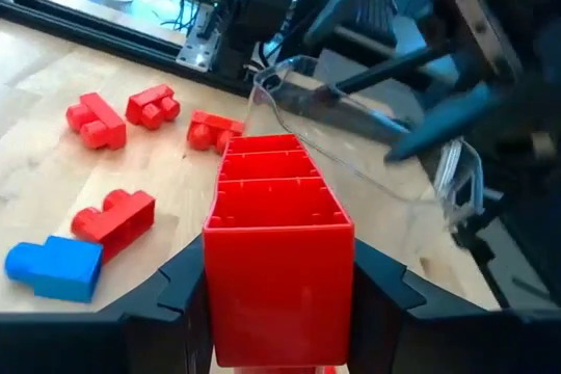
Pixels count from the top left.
For a two-finger grasp, how wide is the long red block at 94,119 (cm)?
4.5 centimetres
How long do you think the long red block at 94,119 is (cm)?
6.3 centimetres
Based on this photo, what's the distance between the long red block at 94,119 and the blue block at 57,266 (cm)?
19.0 centimetres
closest to cam between the long red block at 94,119 and the blue block at 57,266?
The blue block
